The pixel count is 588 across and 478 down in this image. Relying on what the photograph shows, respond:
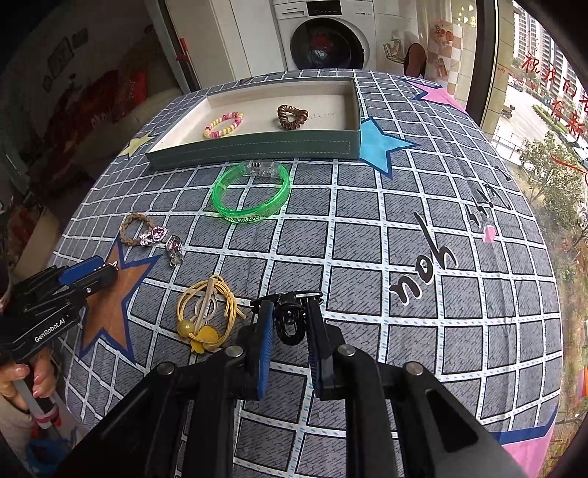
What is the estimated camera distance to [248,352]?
0.075 m

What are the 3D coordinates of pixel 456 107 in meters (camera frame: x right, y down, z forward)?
(0.335, -0.285, 0.283)

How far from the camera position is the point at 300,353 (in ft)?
0.439

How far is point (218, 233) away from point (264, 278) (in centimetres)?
6.4

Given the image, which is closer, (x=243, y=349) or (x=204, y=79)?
(x=243, y=349)

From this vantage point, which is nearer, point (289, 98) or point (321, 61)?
point (289, 98)

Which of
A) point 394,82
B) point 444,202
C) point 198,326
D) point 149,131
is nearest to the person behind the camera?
point 198,326

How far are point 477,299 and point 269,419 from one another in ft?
0.561

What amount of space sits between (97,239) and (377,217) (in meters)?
0.350

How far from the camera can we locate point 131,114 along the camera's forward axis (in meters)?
0.849

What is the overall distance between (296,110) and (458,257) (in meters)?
0.264

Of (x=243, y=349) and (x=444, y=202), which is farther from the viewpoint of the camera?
(x=444, y=202)

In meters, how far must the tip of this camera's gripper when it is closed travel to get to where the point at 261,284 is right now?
0.041

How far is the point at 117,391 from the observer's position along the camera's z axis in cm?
12.9

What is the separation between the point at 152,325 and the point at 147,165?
0.284 meters

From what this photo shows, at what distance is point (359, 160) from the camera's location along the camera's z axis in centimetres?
21.6

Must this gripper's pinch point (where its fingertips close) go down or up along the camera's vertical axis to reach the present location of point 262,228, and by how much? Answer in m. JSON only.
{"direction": "up", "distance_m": 0.055}

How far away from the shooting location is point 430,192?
181 millimetres

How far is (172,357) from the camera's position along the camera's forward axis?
0.469 feet

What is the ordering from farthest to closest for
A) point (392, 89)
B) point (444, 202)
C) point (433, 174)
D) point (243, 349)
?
1. point (392, 89)
2. point (433, 174)
3. point (444, 202)
4. point (243, 349)

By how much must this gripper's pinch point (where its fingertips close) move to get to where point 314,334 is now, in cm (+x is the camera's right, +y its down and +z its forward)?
(0.9, -0.4, -4.4)

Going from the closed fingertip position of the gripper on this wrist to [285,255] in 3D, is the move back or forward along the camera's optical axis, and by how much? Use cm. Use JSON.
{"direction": "forward", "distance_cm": 4.4}

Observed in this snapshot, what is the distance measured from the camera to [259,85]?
33.2 centimetres

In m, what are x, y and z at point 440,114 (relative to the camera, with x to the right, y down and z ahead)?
(0.257, -0.230, 0.263)

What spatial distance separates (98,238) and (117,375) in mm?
200

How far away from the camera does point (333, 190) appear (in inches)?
7.81

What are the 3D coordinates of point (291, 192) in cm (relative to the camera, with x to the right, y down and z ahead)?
(0.3, -5.5, 20.8)
